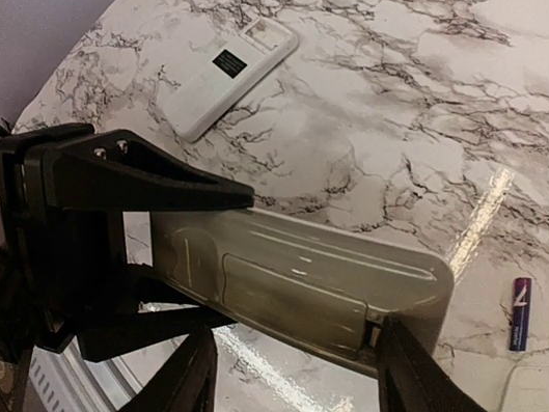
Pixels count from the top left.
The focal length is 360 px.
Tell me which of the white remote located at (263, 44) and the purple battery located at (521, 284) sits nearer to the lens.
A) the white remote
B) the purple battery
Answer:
B) the purple battery
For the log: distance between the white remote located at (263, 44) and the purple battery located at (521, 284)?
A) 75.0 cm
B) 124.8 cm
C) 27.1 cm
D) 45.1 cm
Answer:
C) 27.1 cm
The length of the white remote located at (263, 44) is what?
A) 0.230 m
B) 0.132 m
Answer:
B) 0.132 m
